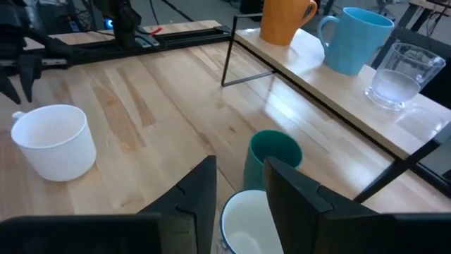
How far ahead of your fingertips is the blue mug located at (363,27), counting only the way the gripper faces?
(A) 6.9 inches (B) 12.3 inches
B
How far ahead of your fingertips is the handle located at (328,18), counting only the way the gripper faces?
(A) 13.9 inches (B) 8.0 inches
A
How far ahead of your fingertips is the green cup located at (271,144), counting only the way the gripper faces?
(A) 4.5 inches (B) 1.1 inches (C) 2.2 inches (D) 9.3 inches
D
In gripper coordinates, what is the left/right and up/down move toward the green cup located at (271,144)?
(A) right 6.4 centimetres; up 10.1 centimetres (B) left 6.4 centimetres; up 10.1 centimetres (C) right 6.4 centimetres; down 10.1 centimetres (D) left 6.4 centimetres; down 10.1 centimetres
C
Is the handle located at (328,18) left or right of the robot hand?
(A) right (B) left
A
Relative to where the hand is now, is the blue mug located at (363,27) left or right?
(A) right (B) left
A
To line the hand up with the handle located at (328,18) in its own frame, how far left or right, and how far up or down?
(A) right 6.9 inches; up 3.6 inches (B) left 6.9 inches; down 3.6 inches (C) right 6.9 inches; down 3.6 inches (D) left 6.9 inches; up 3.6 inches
A
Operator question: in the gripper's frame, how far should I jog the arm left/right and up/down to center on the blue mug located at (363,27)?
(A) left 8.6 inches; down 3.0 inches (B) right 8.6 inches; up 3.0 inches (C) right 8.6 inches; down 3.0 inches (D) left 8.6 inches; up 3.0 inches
B
